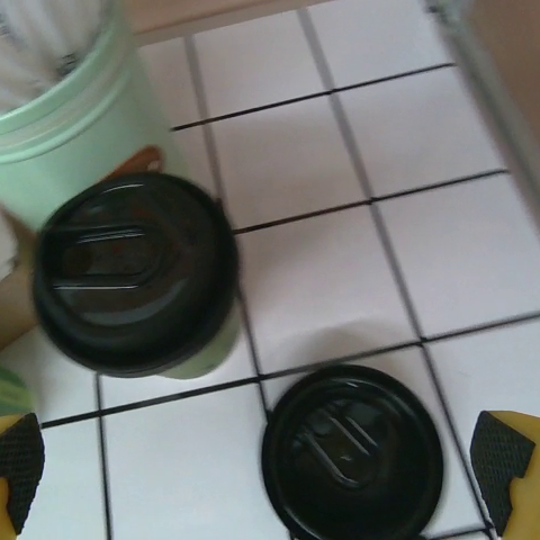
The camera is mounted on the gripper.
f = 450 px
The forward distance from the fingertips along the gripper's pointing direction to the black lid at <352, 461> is 3.6 inches.
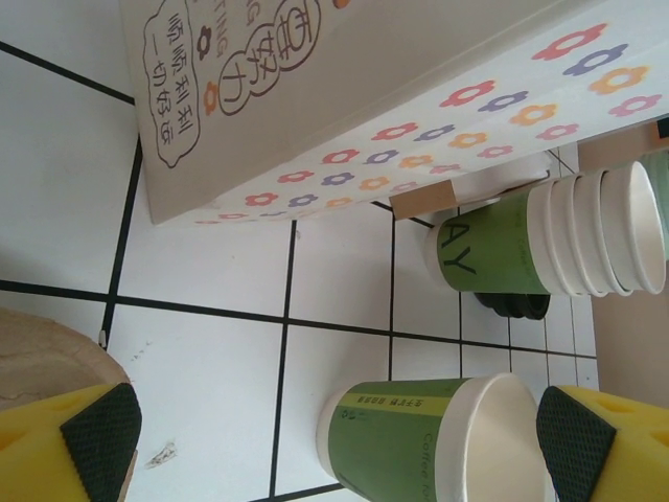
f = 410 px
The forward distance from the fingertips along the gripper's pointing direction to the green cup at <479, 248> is 8.7 inches.
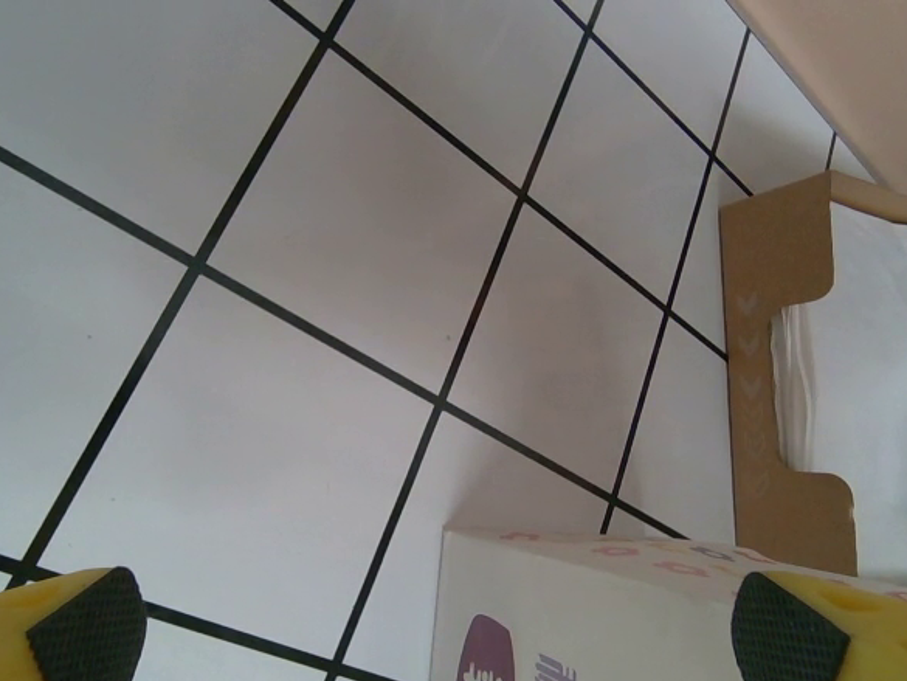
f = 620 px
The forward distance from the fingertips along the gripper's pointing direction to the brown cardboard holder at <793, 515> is 6.4 inches.
